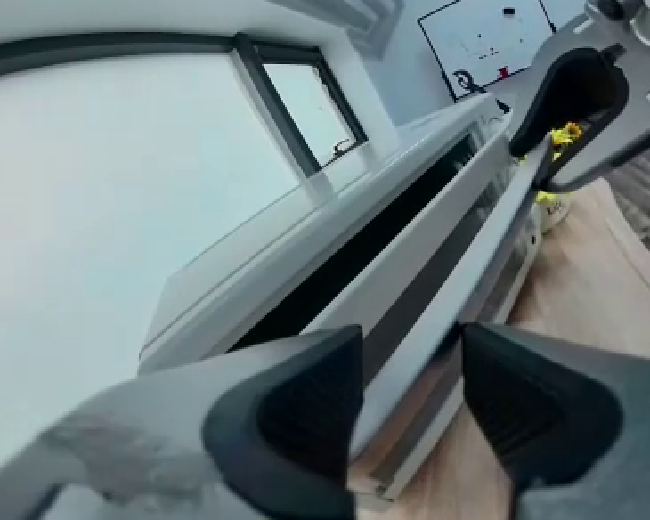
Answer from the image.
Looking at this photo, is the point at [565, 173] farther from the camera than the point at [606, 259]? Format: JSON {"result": false}
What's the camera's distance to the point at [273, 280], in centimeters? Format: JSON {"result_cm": 16.4}
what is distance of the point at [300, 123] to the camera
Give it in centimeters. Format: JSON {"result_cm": 152.9}
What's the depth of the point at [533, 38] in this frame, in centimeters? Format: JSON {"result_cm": 134.6}
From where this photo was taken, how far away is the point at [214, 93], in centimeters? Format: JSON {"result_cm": 111.6}
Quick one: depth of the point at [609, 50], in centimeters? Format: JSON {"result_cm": 6.6}
